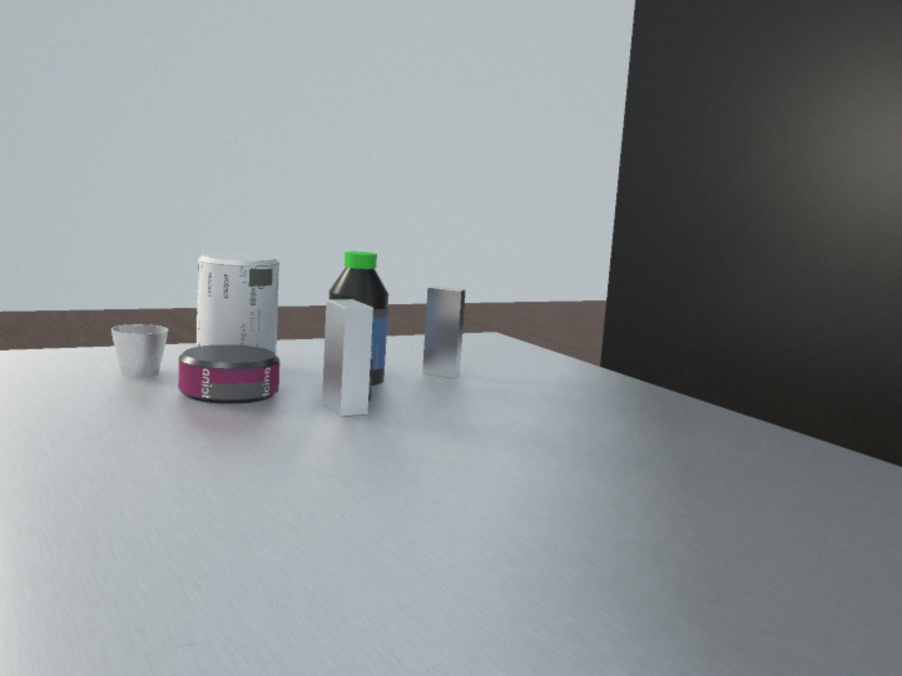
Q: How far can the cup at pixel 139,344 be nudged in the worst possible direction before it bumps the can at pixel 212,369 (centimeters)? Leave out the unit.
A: 4.1
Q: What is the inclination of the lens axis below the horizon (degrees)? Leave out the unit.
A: 10
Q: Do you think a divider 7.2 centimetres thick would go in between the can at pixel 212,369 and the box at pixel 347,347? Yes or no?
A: no
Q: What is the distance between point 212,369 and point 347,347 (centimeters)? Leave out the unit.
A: 11.5
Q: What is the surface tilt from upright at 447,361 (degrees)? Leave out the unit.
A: 0
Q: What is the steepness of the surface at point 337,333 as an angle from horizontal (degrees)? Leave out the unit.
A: 90
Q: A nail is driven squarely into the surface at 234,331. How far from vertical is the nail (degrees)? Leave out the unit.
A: 90
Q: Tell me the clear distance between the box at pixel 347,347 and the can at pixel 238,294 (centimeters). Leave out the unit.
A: 10.4
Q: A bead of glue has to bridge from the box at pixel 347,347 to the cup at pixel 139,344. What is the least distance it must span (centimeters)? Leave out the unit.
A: 16.6
